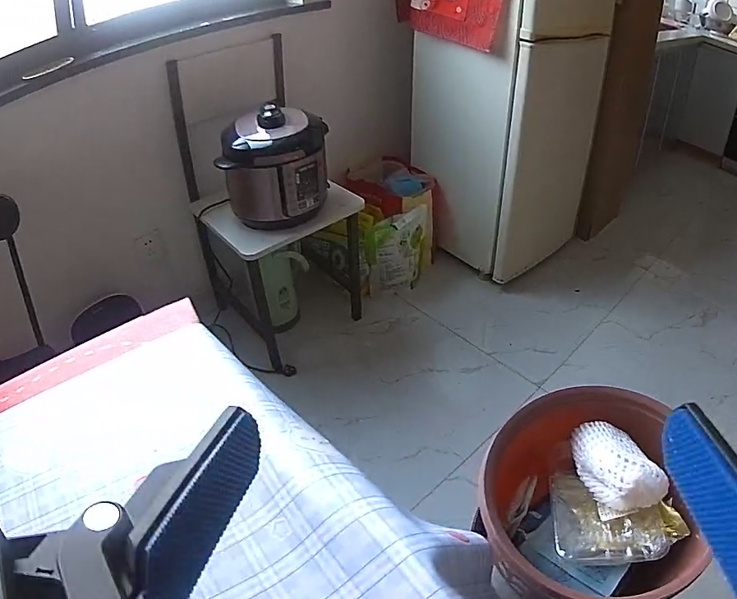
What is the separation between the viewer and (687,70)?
2281 millimetres

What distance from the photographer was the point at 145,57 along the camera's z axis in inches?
44.30

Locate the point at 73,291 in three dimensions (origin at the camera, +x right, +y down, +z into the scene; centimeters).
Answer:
(-87.7, -1.2, 131.1)

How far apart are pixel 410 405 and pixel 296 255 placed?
55.7 cm

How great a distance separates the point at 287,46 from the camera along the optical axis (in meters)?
1.388

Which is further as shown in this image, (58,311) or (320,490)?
(58,311)

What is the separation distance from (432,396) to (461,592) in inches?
42.39

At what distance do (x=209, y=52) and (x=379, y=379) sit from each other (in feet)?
3.413

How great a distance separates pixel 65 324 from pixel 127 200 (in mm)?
420

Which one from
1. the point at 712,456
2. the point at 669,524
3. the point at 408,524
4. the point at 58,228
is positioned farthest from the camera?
the point at 58,228

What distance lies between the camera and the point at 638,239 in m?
1.907

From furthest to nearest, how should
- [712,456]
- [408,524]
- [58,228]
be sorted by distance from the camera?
1. [58,228]
2. [408,524]
3. [712,456]

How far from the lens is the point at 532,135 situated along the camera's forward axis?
137.5 cm

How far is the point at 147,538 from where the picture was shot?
71 mm

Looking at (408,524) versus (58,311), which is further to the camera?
(58,311)

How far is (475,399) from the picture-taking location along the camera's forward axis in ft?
4.483

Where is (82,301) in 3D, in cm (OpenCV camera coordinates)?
(-86.6, 1.6, 134.9)

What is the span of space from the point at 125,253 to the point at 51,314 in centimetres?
29.8

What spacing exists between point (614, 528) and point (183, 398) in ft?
1.496

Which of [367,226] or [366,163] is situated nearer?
[367,226]

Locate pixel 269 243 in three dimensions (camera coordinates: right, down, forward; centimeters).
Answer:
(-24.7, -13.5, 124.1)

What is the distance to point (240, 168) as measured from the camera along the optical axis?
1166 millimetres

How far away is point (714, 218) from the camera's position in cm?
203.2
